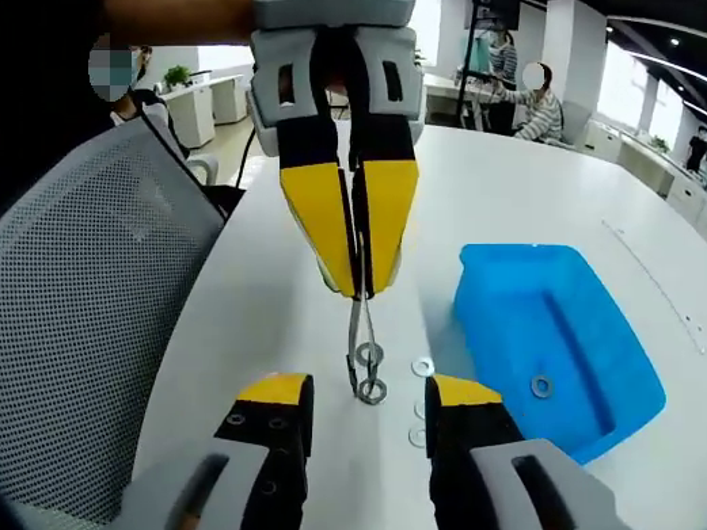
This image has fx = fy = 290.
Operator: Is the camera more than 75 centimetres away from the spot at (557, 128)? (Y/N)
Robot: Y
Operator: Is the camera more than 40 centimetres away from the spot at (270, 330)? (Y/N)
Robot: N
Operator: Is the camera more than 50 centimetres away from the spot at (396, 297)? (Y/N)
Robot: N
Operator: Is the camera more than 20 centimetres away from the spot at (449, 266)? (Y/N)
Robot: Y
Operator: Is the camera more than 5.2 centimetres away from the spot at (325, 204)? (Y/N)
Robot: Y
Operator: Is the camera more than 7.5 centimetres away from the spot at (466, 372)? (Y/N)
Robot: Y
